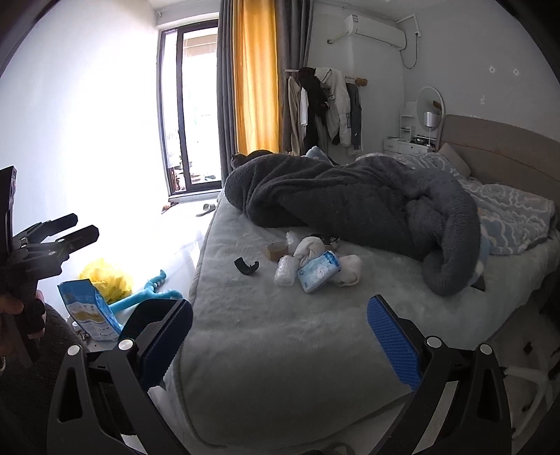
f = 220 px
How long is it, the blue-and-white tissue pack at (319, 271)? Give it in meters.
0.08 m

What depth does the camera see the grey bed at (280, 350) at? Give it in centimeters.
26 cm

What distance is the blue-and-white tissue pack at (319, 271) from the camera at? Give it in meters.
0.35 m

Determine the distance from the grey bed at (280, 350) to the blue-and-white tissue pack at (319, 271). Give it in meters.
0.15 m

